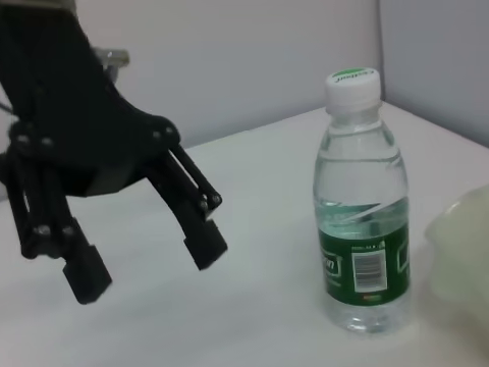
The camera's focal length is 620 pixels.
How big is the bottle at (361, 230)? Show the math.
Real span ≈ 17.8 cm
Edge pixels: (358, 68), (363, 331)
Span in the image = √((363 − 358)² + (331 − 68)²) = 263 px
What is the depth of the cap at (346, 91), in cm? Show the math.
Real span ≈ 3.1 cm
Edge pixels: (326, 91), (380, 91)
Span in the image = 380 − 326 = 54 px
Distance from the camera = focal length × real span ÷ span in the image = 620 × 3.1 ÷ 54 = 35.6 cm
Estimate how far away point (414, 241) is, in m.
0.532
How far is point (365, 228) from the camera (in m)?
0.391
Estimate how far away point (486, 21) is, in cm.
62.7
